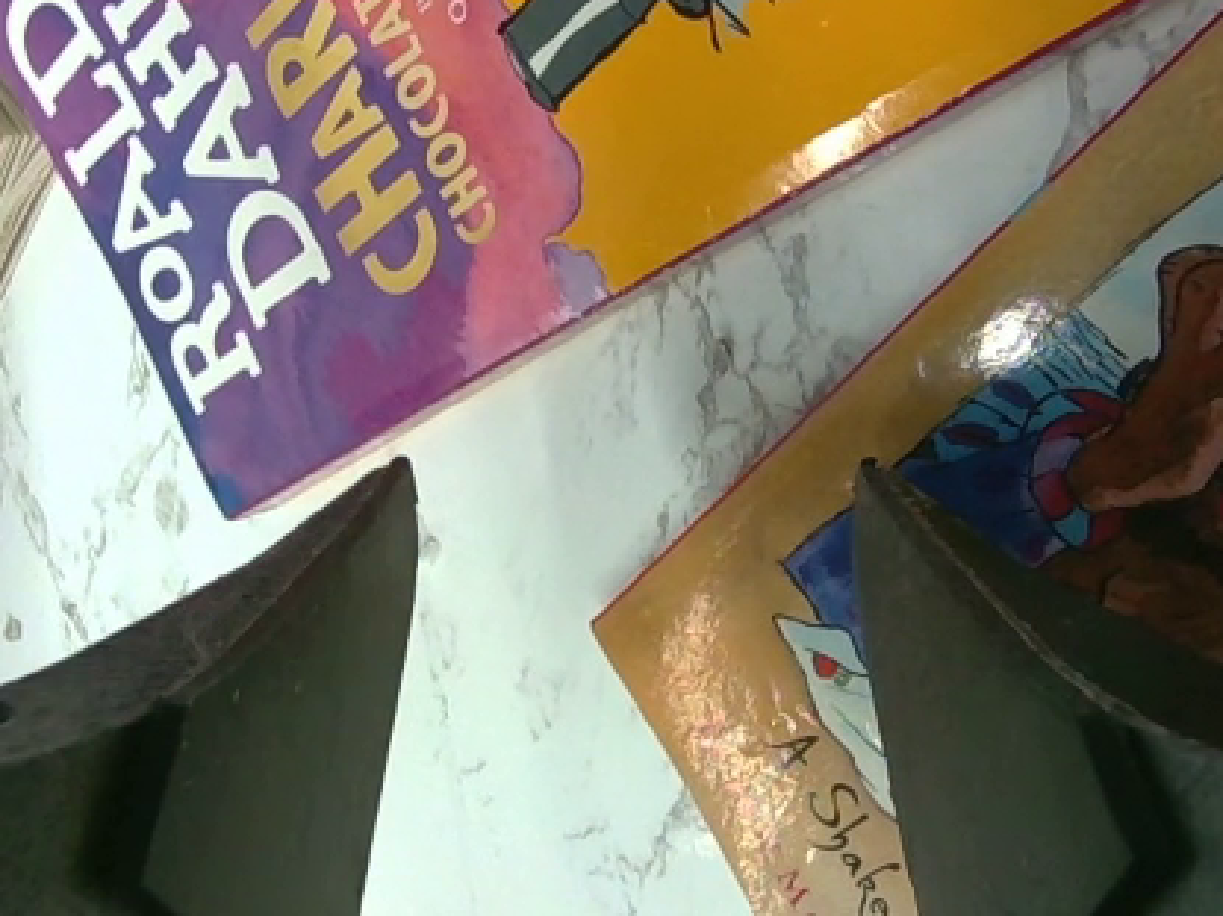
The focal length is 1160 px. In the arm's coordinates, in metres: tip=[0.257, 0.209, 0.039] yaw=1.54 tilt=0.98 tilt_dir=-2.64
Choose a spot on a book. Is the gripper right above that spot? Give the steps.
Book: pixel (408, 10)
Spot straight below the gripper: (734, 470)
Offset right in the picture ≈ -0.048 m
Offset up in the picture ≈ 0.070 m
Picture right, in the arm's axes = (cos(yaw), sin(yaw)) = (cos(1.54), sin(1.54)) = (0.031, 1.000)
Picture up, in the arm's axes = (-sin(yaw), cos(yaw)) = (-1.000, 0.031)
Move = offset right × picture right + offset up × picture up = -0.048 × (0.031, 1.000) + 0.070 × (-1.000, 0.031) = (-0.071, -0.046) m
New position = tip + move = (0.257, 0.209) + (-0.071, -0.046) = (0.186, 0.163) m
Distance to move = √((-0.071)² + (-0.046)²) = 0.085 m
Lined up (within 0.02 m)? 0.085 ≥ 0.02, so no
